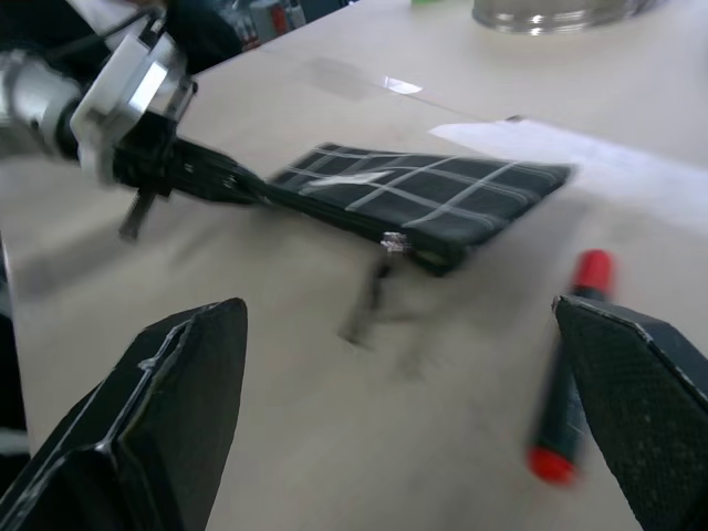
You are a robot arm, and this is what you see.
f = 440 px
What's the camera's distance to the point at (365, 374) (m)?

0.195 metres

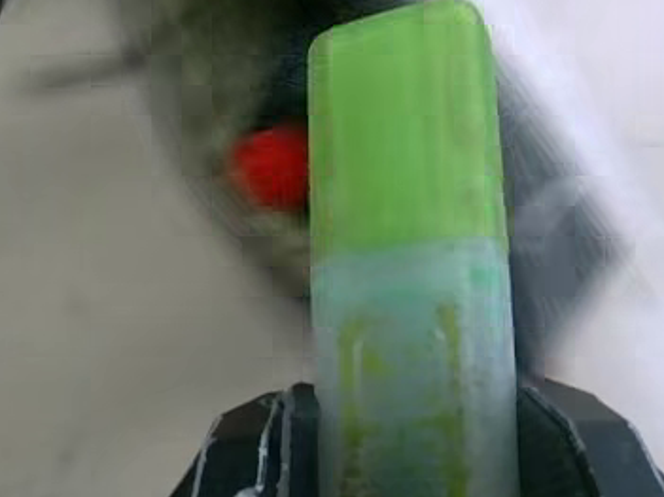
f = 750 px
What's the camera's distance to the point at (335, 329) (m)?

0.089 metres

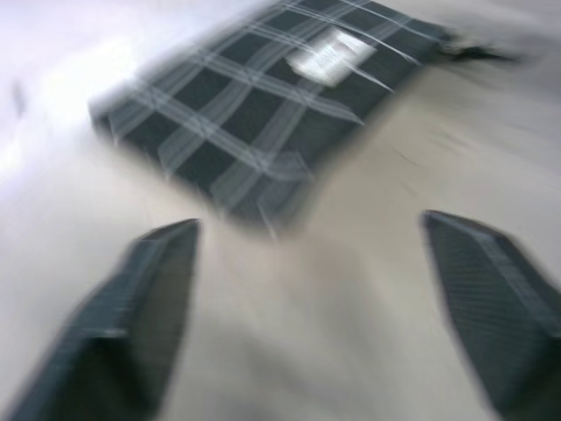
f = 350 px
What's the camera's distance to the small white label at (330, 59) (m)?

0.196 metres

